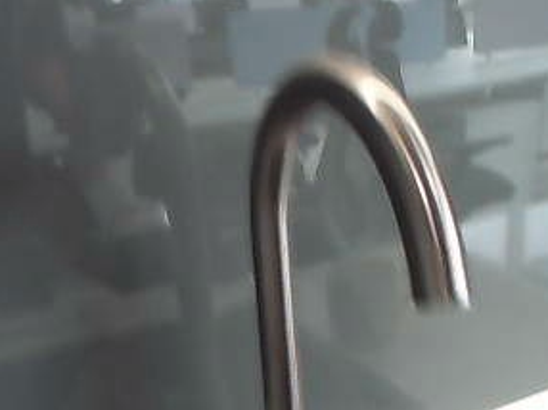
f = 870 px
Along the viewing direction, how far away is the spot at (274, 48) in centimeters? Tell me briefly.
=> 58.1 cm from the camera.
Along the viewing direction, how far away is the spot at (177, 58) in centimeters? Tell me briefly.
=> 55.2 cm from the camera.
Along the viewing direction, how far away is the spot at (204, 271) in centimeters? Tell me briefly.
=> 58.8 cm from the camera.
Along the viewing direction, how far away is the spot at (253, 198) in centimeters? Tell me briefly.
=> 48.6 cm from the camera.
Along the viewing direction, how far away is the spot at (108, 117) in centimeters? Tell me briefly.
=> 53.9 cm from the camera.
Along the viewing direction, how far away is the spot at (33, 309) in centimeters? Tell me briefly.
=> 53.9 cm from the camera.
Estimate the real-world distance between the spot at (204, 271) and the spot at (33, 309). Use centimeters. Tell me briefly.
=> About 11.3 cm apart.
How far is the spot at (251, 386) from me, looking through this camera in centimeters? Tell me briefly.
=> I'd estimate 62.4 cm.
